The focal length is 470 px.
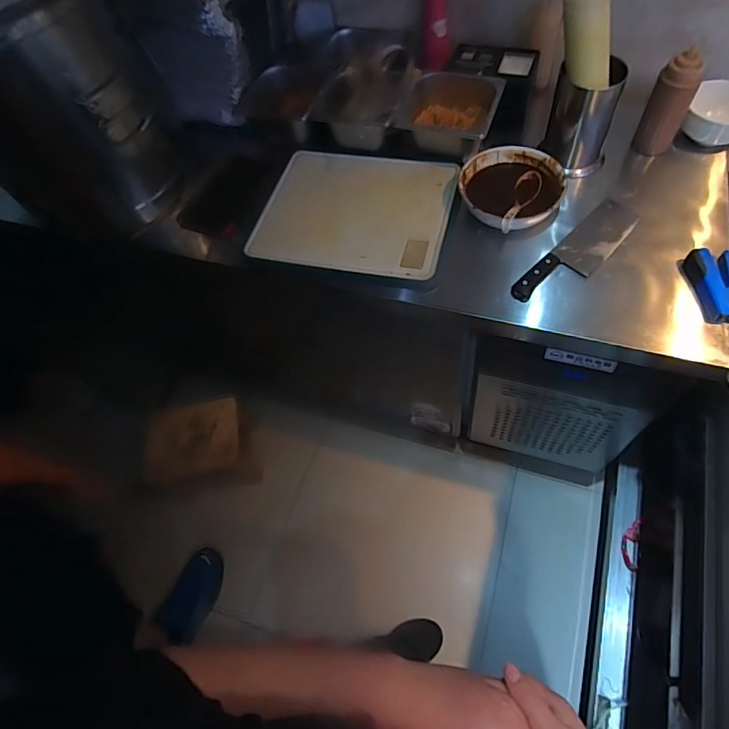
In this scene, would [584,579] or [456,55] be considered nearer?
[456,55]

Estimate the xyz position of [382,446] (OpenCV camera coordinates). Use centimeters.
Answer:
(6.2, 25.7, 150.5)

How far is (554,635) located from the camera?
1.191 meters

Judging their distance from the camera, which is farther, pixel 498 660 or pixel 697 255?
pixel 498 660

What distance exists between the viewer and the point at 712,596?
0.595m

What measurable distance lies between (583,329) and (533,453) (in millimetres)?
555

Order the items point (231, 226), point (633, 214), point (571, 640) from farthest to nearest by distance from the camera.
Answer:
point (571, 640) > point (231, 226) > point (633, 214)

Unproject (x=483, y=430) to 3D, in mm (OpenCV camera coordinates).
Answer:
(301, 163, 1172)

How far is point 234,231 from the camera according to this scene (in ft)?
2.923

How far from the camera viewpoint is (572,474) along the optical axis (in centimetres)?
132.3

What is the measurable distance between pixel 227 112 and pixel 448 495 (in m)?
1.153

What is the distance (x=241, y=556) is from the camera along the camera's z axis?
1.422m

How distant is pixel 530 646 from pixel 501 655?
78mm

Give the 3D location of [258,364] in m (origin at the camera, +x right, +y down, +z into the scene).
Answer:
(-0.345, -0.005, 1.583)

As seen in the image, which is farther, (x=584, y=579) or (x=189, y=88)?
(x=584, y=579)

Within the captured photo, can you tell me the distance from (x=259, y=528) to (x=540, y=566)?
0.808 m

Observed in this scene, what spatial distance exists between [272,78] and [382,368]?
84.3 centimetres

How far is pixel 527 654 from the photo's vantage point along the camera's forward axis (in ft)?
3.897

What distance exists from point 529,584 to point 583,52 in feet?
3.983

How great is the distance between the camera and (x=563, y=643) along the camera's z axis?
1.178 m

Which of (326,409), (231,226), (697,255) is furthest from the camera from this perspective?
(326,409)

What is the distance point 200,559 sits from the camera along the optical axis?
1.352m

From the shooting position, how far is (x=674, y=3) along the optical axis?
2.584 feet
